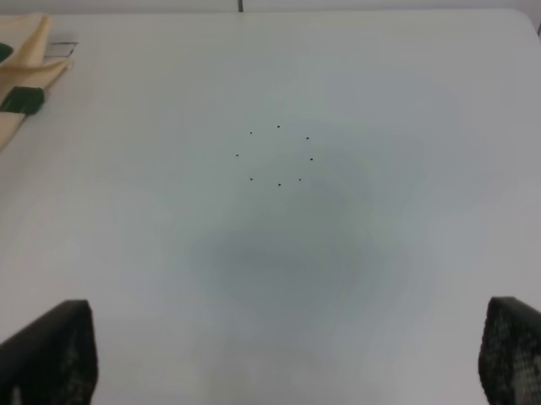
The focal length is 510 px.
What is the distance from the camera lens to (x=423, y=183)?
489 mm

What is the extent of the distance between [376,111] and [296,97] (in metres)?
0.093

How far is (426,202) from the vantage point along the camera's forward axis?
1.555 feet

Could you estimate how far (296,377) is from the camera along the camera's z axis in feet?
1.230

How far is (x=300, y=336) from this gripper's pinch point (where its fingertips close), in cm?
28.6

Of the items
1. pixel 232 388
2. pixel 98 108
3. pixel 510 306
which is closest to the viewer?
pixel 510 306

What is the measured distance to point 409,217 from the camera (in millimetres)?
464

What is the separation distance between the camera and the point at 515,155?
1.654ft

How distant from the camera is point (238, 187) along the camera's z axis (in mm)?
501

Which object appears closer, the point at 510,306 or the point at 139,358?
the point at 510,306

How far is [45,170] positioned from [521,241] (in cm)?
46.2

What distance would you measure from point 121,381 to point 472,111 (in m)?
0.436

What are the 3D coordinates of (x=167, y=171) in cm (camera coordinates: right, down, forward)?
(-10.3, -3.5, 52.2)

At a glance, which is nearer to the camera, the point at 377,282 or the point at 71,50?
the point at 377,282

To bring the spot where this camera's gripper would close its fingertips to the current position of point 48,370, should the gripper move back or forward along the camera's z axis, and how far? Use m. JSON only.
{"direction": "back", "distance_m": 0.024}

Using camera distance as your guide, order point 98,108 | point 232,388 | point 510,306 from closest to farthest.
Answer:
1. point 510,306
2. point 232,388
3. point 98,108

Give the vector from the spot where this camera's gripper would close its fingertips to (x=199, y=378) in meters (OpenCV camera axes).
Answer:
(-0.056, 0.097, 0.260)

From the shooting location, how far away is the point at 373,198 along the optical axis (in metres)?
0.481

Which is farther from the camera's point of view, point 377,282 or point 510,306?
point 377,282

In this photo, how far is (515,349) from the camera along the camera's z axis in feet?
0.348

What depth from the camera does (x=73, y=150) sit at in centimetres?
55.2

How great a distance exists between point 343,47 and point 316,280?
1.127 feet

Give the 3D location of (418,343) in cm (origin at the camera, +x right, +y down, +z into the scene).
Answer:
(11.3, 10.4, 38.7)

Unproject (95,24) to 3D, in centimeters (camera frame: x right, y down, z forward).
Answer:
(-24.3, -25.5, 72.0)

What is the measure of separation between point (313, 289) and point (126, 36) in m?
0.464

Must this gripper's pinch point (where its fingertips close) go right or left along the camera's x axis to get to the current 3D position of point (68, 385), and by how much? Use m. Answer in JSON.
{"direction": "left", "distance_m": 0.045}

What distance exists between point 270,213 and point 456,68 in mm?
301
